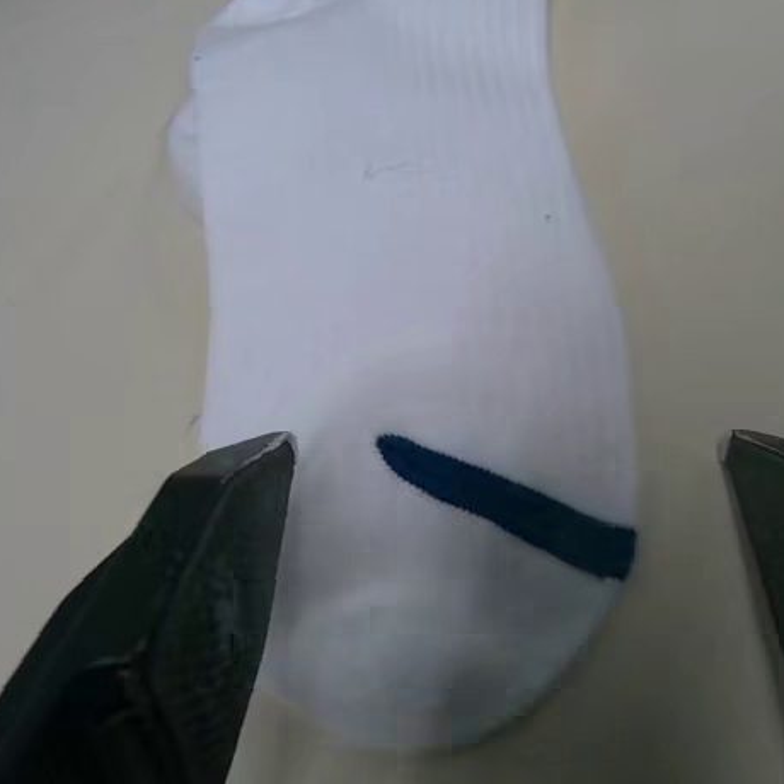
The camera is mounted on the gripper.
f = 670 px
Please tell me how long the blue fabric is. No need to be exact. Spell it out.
Forty millimetres.
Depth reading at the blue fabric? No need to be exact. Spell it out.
Ninety-five millimetres.
